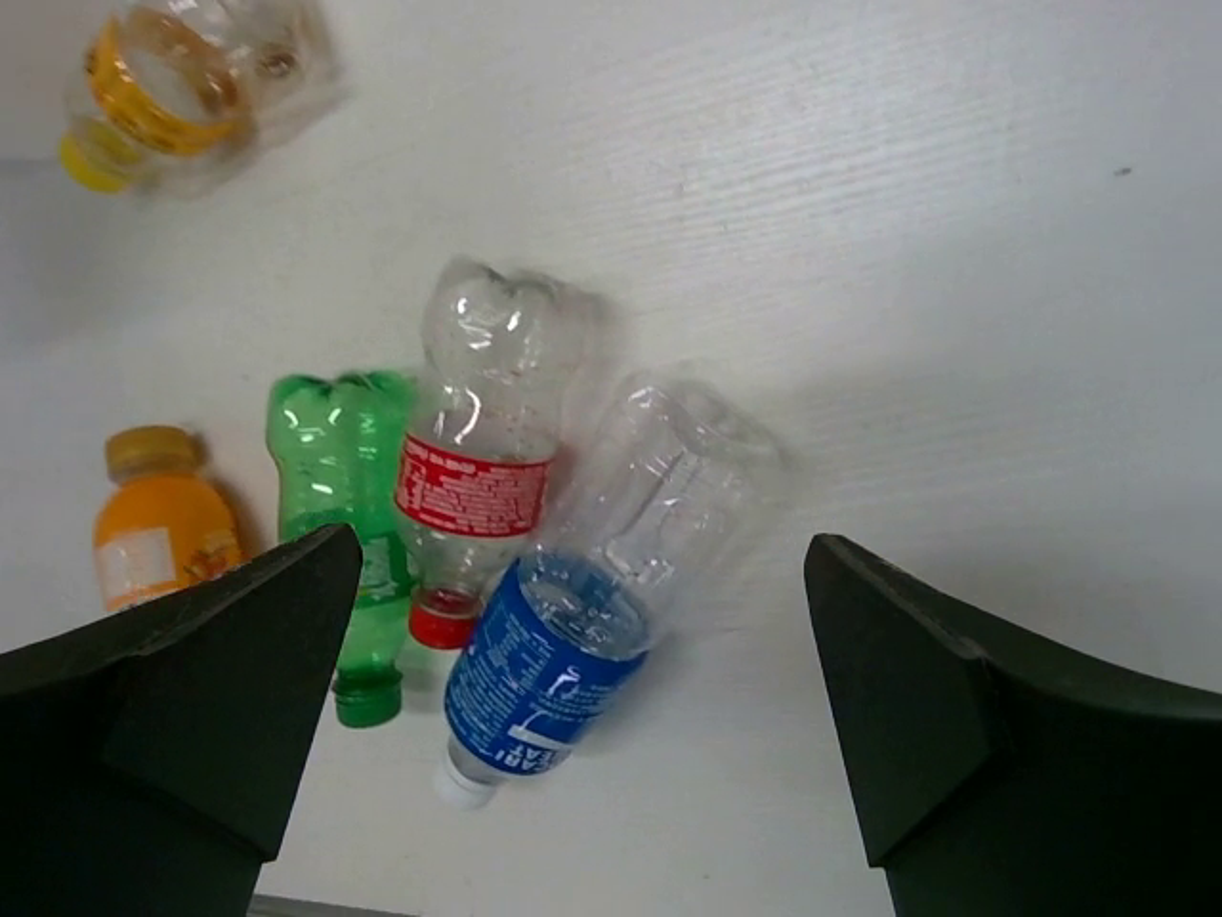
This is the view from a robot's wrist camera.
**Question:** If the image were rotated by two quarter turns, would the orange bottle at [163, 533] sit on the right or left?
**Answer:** Right

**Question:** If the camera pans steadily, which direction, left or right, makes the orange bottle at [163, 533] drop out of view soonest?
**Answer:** Right

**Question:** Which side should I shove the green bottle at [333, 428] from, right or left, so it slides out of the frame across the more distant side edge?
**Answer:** Left

